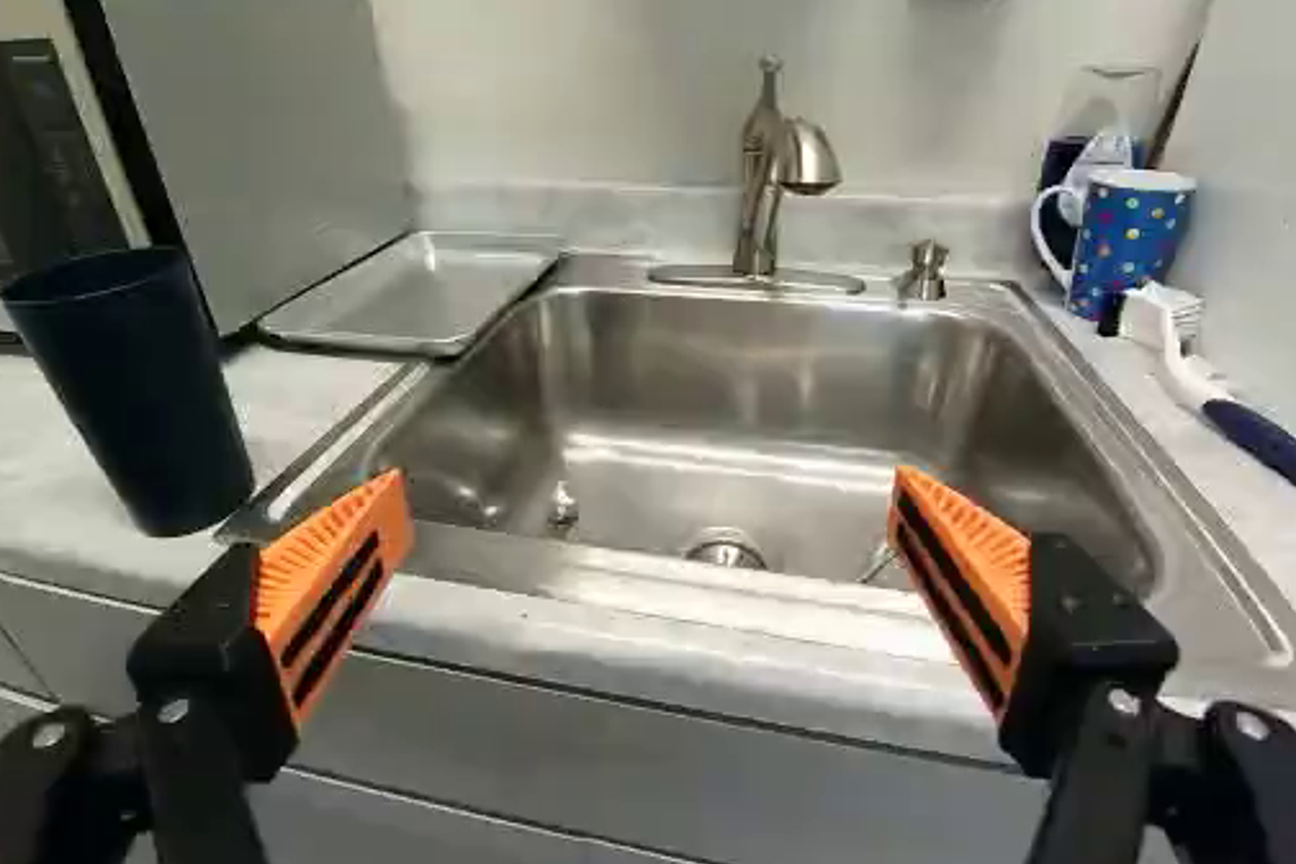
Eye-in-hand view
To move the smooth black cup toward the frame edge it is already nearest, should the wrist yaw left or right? Right
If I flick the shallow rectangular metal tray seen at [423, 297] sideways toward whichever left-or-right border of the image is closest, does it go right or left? Left
